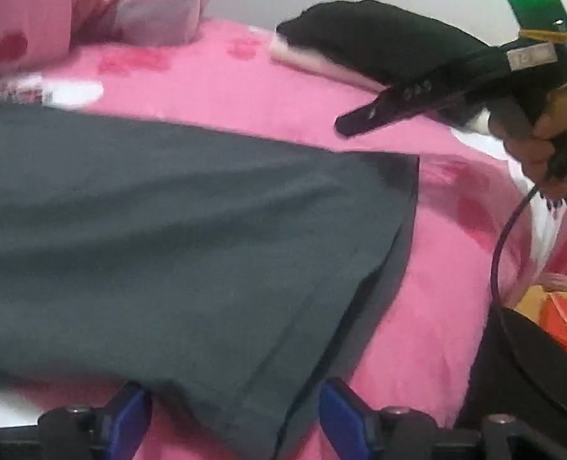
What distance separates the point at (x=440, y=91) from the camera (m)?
The camera is 0.270 m from the point at (x=440, y=91).
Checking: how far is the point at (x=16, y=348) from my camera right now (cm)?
The camera is 16.0 cm from the point at (x=16, y=348).
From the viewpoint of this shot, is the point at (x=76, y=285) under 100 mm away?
Nope.
